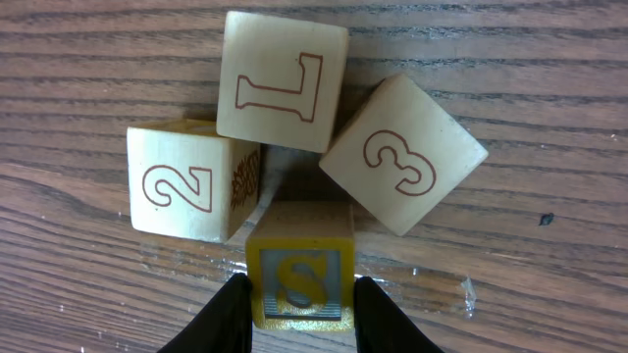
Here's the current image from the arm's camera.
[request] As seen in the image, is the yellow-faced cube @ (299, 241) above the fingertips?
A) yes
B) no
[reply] A
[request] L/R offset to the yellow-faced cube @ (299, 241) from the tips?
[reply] Left 3 mm.
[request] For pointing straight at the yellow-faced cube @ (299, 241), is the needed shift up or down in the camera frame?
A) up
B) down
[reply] A
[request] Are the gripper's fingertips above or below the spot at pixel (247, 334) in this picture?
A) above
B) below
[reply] A
